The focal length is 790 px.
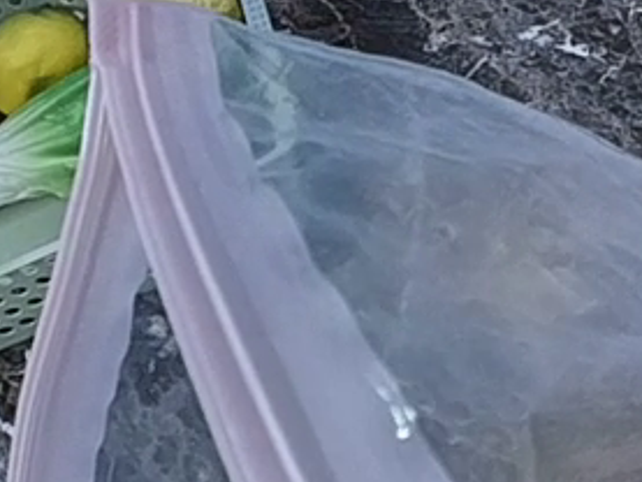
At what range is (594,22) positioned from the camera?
447mm

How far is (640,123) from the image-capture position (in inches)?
16.11

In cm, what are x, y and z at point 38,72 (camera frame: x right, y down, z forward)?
(-17.0, -10.1, 45.1)

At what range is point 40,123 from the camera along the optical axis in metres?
0.424

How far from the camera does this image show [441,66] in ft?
1.491

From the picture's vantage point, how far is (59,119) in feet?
1.382

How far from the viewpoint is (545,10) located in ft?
1.503

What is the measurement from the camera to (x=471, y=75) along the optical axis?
0.446 meters

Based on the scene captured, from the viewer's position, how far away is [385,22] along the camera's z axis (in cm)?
47.9

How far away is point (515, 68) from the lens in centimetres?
44.2
